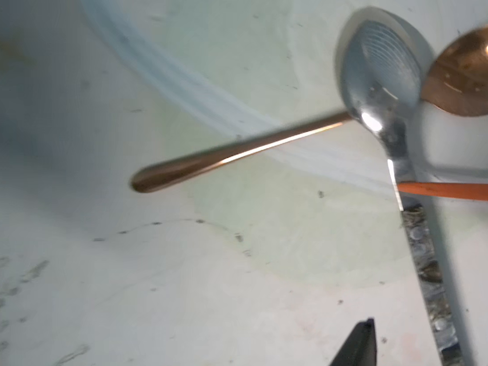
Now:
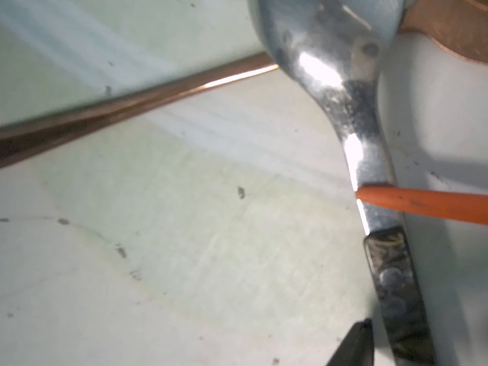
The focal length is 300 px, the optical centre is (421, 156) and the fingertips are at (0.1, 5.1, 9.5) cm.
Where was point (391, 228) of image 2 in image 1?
[415, 205]
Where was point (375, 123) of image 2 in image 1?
[405, 148]
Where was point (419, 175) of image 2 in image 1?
[427, 177]
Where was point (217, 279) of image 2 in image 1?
[302, 251]
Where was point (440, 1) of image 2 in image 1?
[436, 86]
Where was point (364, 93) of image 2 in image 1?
[400, 130]
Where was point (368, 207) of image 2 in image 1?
[402, 193]
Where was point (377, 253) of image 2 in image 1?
[408, 219]
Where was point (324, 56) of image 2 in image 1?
[379, 116]
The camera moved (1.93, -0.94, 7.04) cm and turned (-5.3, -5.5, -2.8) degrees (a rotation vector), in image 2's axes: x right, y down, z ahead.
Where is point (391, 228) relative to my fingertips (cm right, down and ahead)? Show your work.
In image 1: (415, 205)
Lens distortion: small
Without the rotation = (415, 205) rotated by (5.3, 5.5, 2.8) degrees = (442, 177)
Disparity in x = 442 - 391 = 51 px
Pixels from centre = 442 - 421 = 21 px
Depth = (focal length × move right - pixels from centre × move ahead) / disparity = (300 × 1.93 - 21 × 7.04) / 51 = (579 - 147.84) / 51 = 431.16 / 51 = 8.5 cm
Right of the camera = (x - centre x) × depth / focal length = (391 - 421) × 8.5 / 300 = -0.8 cm
Down from the camera = (y - centre y) × depth / focal length = (228 - 156) × 8.5 / 300 = 2.0 cm
From the fingertips = (right, down, depth) - fingertips = (-0.8, 2.0, 8.5) - (0.1, 5.1, 9.5) = (-0.9, -3.1, -1.0) cm
Is that point where the fingertips would close? no
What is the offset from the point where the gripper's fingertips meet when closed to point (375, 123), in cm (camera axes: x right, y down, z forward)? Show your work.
In image 1: (405, 148)
Lens distortion: small
Without the rotation = (405, 148) rotated by (5.3, 5.5, 2.8) degrees = (435, 120)
Disparity in x = 435 - 375 = 60 px
Pixels from centre = 435 - 421 = 14 px
Depth = (focal length × move right - pixels from centre × move ahead) / disparity = (300 × 1.93 - 14 × 7.04) / 60 = (579 - 98.56) / 60 = 480.44 / 60 = 8.0 cm
Right of the camera = (x - centre x) × depth / focal length = (375 - 421) × 8.0 / 300 = -1.2 cm
Down from the camera = (y - centre y) × depth / focal length = (123 - 156) × 8.0 / 300 = -0.9 cm
From the fingertips = (right, down, depth) - fingertips = (-1.2, -0.9, 8.0) - (0.1, 5.1, 9.5) = (-1.3, -6.0, -1.5) cm
Is that point where the fingertips would close? no
